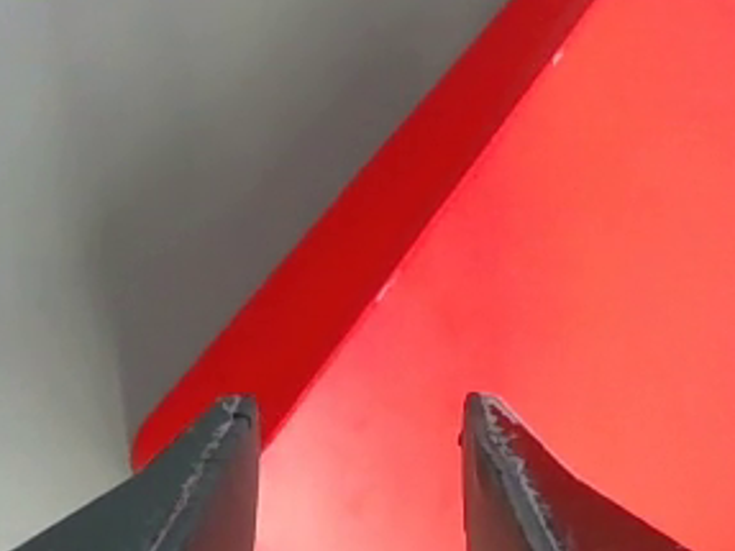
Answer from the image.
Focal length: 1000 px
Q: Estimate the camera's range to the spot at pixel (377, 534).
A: Approximately 18.4 centimeters
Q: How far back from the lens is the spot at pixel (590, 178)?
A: Approximately 20.9 centimeters
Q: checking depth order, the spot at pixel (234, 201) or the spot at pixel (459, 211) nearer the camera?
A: The spot at pixel (459, 211)
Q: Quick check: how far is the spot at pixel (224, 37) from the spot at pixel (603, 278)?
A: Approximately 10.5 centimeters
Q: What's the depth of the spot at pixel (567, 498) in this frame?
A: Approximately 10.1 centimeters
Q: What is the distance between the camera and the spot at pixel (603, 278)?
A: Approximately 21.1 centimeters
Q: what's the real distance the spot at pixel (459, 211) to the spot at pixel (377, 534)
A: Approximately 6.3 centimeters
